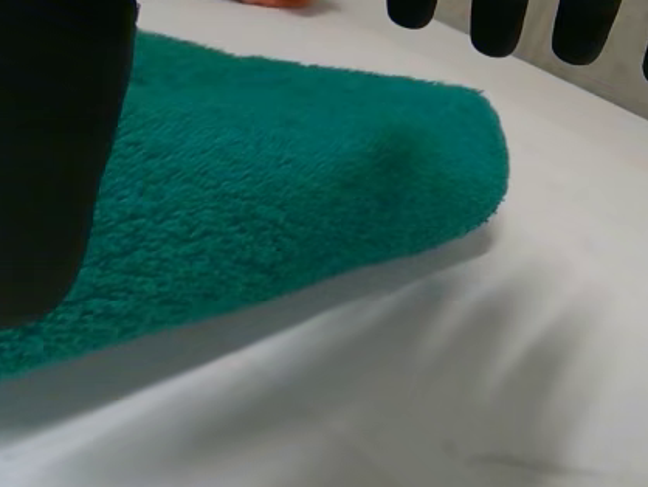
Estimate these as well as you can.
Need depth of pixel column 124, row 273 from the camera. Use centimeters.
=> 15.3 cm
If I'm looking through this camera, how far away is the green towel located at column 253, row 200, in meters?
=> 0.172 m
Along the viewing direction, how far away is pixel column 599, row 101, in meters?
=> 0.514 m
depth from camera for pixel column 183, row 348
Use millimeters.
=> 185 mm
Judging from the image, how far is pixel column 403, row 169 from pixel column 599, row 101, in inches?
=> 15.0 in
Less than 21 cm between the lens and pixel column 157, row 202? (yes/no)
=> yes
